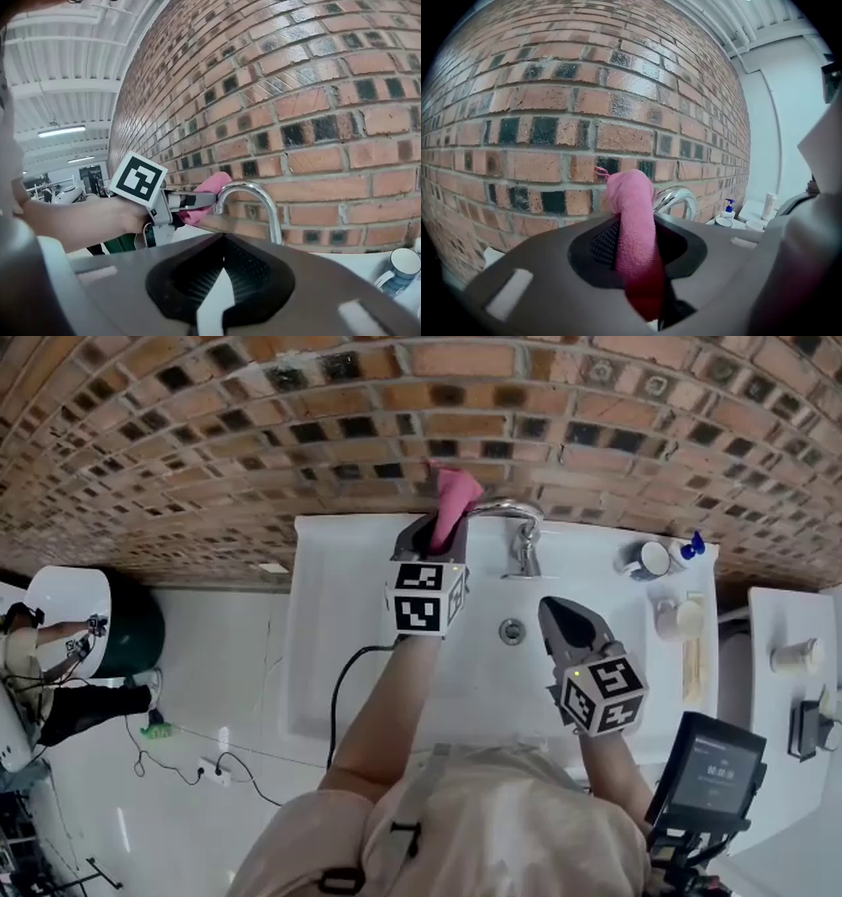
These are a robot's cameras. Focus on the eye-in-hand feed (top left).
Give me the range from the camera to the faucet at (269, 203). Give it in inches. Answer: 7.8 in
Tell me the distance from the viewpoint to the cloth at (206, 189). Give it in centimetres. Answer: 26.0 cm
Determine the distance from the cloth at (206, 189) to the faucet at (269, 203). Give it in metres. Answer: 0.132 m
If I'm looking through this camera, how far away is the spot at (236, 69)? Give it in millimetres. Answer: 276 mm
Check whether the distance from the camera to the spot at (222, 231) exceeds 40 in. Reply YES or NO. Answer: NO
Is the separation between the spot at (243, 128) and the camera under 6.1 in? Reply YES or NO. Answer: NO
